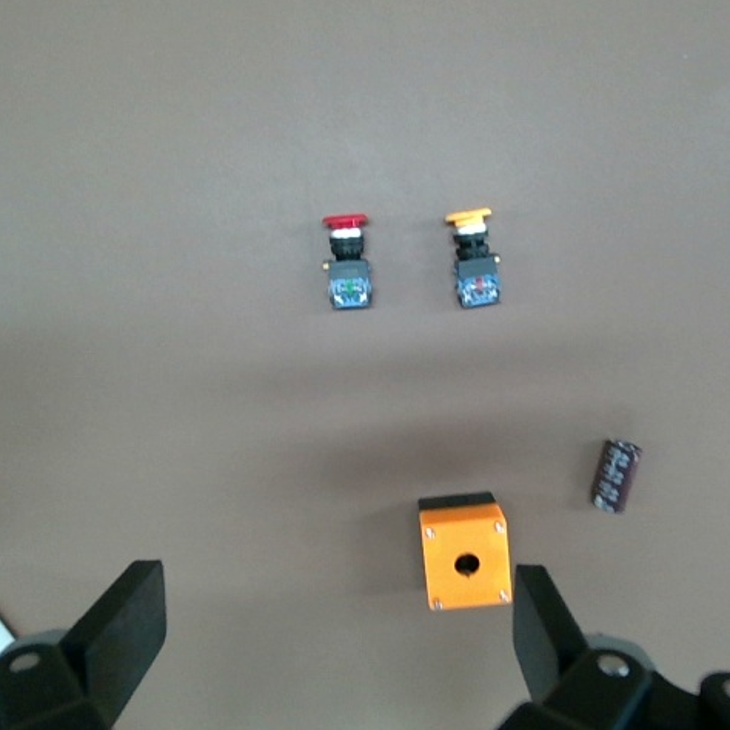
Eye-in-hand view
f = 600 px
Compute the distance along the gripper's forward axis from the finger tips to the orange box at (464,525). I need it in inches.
12.8 inches.
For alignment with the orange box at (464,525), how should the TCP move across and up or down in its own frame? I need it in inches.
Right: 3.2 inches / down: 4.6 inches.
